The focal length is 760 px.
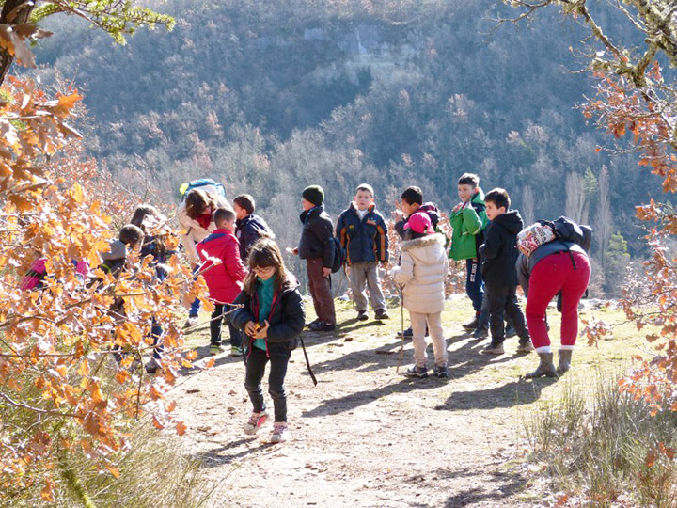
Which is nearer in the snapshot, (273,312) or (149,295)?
(149,295)

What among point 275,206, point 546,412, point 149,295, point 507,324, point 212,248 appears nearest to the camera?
point 149,295

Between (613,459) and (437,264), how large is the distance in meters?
2.87

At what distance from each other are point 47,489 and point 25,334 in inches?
28.8

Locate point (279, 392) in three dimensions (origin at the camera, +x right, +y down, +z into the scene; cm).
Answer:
(-44, 104, 569)

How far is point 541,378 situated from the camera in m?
7.03

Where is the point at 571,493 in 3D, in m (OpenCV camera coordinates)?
(1.29, 1.33, 4.20)

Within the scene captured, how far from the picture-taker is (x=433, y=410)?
6.32 metres

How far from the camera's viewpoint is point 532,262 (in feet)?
22.7

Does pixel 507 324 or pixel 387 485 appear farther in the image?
pixel 507 324

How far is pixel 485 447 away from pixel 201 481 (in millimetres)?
2071

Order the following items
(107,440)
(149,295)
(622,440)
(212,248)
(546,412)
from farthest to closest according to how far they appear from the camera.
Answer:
1. (212,248)
2. (546,412)
3. (622,440)
4. (149,295)
5. (107,440)

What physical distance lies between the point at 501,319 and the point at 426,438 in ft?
8.72

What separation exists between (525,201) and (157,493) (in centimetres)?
7270

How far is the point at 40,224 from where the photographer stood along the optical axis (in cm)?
244

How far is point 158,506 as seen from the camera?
12.9ft

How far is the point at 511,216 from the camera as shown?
7895 mm

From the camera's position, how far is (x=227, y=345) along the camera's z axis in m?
8.90

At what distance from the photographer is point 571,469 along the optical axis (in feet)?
15.2

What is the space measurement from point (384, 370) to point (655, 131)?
13.5 feet

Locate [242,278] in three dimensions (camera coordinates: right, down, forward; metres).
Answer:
(-0.97, 0.25, 7.62)

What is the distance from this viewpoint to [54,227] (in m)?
2.44
